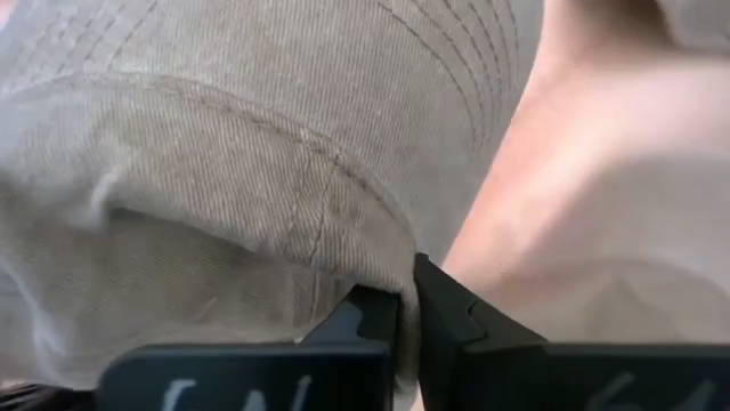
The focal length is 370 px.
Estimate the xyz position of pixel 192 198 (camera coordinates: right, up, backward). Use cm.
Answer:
(-3.5, 0.2, -7.3)

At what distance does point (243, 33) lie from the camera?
0.081 m

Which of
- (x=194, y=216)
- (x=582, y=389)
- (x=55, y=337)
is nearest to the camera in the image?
(x=582, y=389)

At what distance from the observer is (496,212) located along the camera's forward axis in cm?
27.2

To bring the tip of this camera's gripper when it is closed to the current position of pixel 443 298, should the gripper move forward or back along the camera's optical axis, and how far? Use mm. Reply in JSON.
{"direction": "back", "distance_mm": 34}

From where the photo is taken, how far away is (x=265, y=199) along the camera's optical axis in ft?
0.249

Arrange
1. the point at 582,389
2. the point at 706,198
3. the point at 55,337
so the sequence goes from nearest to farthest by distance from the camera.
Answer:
the point at 582,389 < the point at 55,337 < the point at 706,198

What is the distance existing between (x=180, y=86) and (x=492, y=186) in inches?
9.32

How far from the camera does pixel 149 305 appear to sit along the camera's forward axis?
0.318 ft

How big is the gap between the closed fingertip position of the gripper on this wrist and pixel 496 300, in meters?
0.188

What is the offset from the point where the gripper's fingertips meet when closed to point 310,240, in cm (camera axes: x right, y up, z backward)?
(-2.2, 1.3, 3.2)

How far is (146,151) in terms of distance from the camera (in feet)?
0.240

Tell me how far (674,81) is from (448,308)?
0.307 meters

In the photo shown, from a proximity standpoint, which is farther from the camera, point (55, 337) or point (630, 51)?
point (630, 51)

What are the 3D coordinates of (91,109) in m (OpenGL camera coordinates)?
(-0.057, 0.021, -0.076)

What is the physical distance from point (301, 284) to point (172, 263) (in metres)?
0.033

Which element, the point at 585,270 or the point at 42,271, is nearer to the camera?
the point at 42,271

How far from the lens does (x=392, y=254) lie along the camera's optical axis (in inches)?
3.37

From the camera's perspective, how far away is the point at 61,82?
0.266ft

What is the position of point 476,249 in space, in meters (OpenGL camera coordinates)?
(0.080, -0.030, -0.272)

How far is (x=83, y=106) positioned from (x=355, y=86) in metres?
0.058

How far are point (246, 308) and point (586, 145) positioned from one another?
268 mm

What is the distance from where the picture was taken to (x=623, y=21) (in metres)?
0.270

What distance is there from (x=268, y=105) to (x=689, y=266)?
1.042ft

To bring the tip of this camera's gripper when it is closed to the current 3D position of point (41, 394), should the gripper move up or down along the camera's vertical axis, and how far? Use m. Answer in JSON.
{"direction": "down", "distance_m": 0.075}

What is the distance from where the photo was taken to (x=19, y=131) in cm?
7.9

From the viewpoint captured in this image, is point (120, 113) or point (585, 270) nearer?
point (120, 113)
